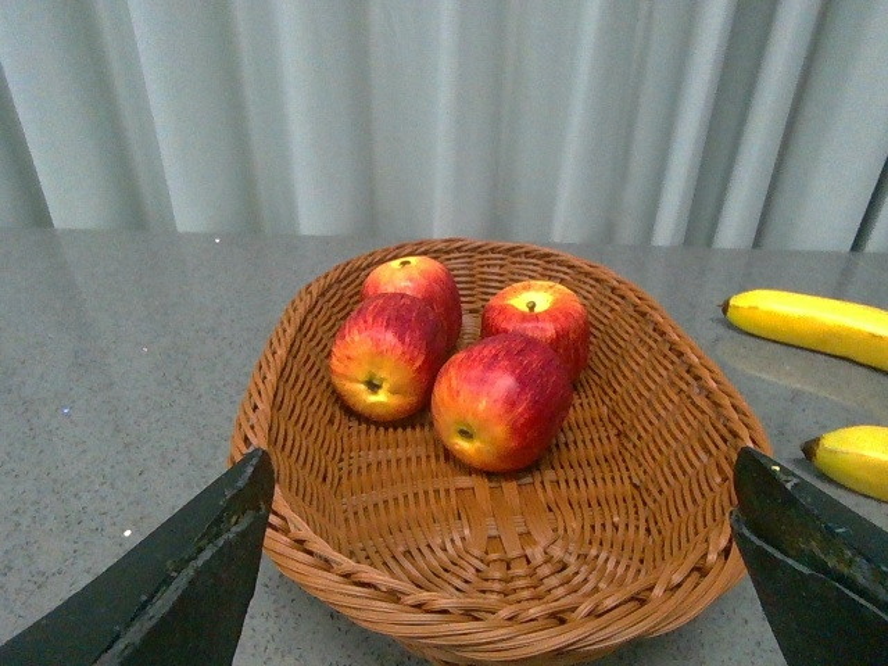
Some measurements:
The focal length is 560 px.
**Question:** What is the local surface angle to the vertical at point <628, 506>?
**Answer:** Roughly 88 degrees.

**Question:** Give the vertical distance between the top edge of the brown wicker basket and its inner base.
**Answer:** Roughly 0.058 m.

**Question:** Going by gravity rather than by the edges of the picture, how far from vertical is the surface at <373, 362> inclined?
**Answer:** Roughly 5 degrees.

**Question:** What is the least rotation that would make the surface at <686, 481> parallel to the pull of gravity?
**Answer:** Roughly 31 degrees.

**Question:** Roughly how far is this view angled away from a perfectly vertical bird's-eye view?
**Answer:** Roughly 61 degrees.

